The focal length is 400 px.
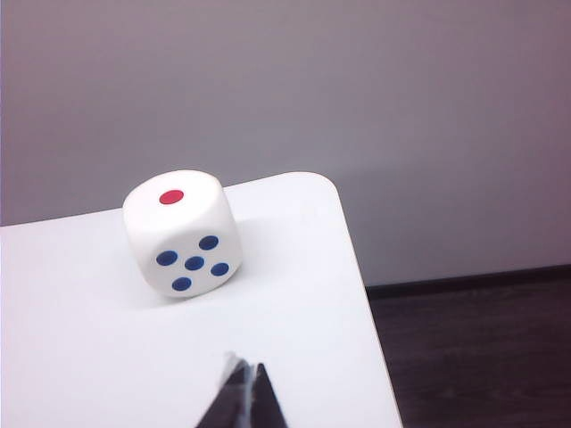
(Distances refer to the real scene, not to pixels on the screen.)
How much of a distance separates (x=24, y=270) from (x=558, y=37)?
851mm

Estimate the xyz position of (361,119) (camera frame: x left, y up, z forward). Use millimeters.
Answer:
(-136, 179, 774)

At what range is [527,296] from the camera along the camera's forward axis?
108.7 centimetres

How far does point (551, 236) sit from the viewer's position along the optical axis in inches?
39.52

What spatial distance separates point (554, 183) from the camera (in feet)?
2.918

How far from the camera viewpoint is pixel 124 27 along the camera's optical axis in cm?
65.2

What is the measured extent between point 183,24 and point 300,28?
0.188m

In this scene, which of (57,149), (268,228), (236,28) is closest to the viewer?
(268,228)

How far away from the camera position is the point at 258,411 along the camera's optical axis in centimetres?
8.0

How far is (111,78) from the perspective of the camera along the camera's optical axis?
703 millimetres

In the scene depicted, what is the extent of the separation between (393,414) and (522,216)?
0.849 metres

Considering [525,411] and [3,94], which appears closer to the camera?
[3,94]

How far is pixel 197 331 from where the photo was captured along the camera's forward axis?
0.328 metres

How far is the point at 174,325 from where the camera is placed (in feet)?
1.098

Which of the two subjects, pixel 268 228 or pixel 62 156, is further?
pixel 62 156

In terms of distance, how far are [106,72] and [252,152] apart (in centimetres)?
29.0

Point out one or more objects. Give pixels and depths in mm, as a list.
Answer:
- dice (181, 234): 310 mm
- table (294, 294): 343 mm

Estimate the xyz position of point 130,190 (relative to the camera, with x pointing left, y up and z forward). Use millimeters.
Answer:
(338, 47, 859)
